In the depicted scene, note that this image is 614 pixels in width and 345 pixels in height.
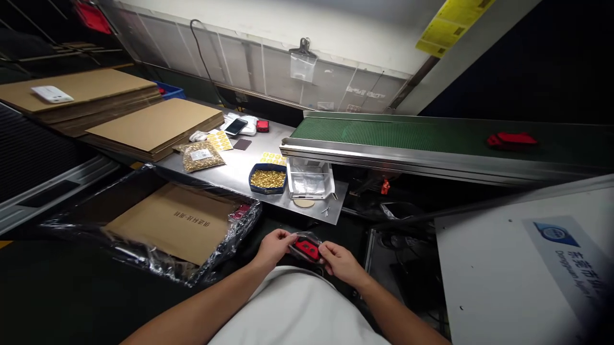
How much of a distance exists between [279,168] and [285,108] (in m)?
0.85

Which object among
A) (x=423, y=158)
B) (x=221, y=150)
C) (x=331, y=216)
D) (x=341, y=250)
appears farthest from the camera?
(x=221, y=150)

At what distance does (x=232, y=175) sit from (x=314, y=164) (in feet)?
1.39

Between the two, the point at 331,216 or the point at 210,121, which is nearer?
the point at 331,216

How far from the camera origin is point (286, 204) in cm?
66.7

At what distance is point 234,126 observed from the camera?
0.89m

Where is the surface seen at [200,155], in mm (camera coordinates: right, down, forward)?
(-497, -105, 709)

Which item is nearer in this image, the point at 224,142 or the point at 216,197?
the point at 216,197

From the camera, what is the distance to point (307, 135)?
0.70m

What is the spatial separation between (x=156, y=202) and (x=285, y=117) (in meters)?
1.09

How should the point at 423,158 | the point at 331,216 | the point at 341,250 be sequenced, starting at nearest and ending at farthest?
the point at 341,250, the point at 423,158, the point at 331,216

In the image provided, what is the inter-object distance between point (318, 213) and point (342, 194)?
0.565ft

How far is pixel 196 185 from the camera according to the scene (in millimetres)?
682

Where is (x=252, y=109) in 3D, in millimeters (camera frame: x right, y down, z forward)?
(-447, -718, 1278)

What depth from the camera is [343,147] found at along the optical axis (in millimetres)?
612

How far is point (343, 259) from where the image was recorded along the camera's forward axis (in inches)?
13.17

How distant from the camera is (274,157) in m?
0.83

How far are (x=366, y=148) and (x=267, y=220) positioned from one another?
1.09 meters

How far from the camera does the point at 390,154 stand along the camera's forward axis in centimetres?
56.3

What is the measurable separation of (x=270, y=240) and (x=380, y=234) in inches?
45.57

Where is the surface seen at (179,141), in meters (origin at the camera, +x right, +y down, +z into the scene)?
(-0.631, -0.206, 0.748)

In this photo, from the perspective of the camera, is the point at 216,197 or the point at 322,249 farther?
the point at 216,197

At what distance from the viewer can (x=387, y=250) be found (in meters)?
1.12
